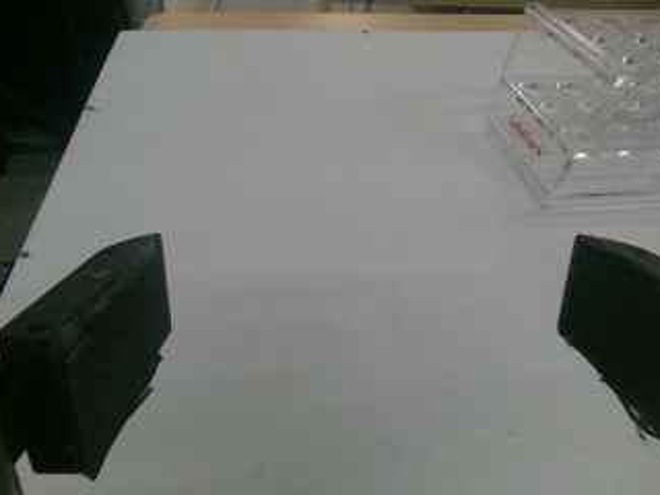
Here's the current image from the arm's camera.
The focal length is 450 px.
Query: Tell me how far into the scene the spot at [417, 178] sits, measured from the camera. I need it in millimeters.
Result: 249 millimeters
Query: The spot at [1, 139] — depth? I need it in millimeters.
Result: 1150 millimeters
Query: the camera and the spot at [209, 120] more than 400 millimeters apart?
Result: no
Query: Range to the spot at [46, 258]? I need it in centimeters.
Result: 18.9 centimeters
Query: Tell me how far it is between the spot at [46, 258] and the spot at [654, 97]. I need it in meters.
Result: 0.286 meters
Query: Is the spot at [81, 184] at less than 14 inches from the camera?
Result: yes
